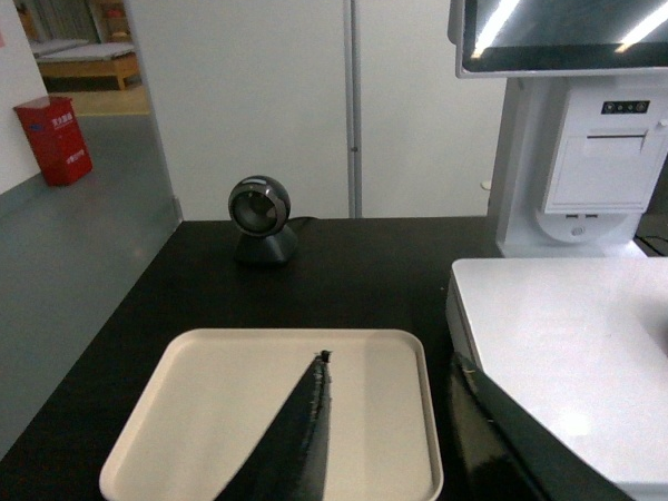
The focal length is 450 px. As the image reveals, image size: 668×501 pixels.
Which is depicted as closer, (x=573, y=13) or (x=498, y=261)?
(x=573, y=13)

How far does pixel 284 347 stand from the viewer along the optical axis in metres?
0.533

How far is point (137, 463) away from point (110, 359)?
0.165 metres

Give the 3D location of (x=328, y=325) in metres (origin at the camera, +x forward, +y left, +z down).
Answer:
(0.565, 0.006, 0.095)

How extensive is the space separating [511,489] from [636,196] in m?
0.558

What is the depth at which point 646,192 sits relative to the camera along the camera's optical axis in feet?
1.673

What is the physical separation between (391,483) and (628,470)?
0.593 feet

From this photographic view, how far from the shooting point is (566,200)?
1.700 ft

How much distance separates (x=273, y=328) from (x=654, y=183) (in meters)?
0.476

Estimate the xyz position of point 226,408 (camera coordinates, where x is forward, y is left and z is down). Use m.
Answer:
(0.462, 0.111, 0.163)

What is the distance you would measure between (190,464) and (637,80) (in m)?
0.580

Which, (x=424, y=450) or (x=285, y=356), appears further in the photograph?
(x=285, y=356)

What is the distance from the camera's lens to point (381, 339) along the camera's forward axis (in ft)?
1.744

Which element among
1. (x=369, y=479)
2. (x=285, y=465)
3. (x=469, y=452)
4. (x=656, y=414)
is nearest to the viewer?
(x=285, y=465)

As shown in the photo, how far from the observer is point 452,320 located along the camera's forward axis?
1.642ft

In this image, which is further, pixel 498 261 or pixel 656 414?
pixel 498 261

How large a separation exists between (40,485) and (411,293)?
451 millimetres

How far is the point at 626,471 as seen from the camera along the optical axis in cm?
29.5

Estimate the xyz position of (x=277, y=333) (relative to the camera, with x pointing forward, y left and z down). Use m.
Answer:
(0.546, 0.068, 0.101)

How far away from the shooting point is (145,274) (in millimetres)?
685

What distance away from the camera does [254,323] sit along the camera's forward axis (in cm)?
57.9

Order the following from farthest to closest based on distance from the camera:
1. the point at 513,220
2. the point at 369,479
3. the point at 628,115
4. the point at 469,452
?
1. the point at 513,220
2. the point at 628,115
3. the point at 369,479
4. the point at 469,452

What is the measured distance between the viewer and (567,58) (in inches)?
16.78
